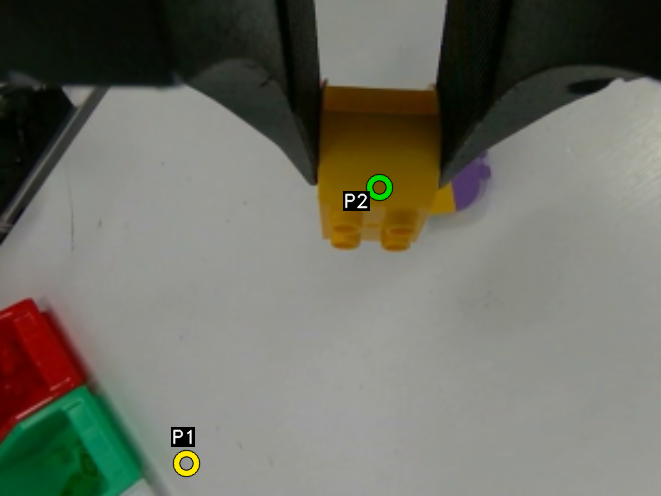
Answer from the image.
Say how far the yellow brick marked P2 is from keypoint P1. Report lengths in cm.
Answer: 50.2 centimetres
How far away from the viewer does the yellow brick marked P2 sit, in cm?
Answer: 12.7 centimetres
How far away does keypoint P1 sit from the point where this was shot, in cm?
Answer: 53.2 centimetres
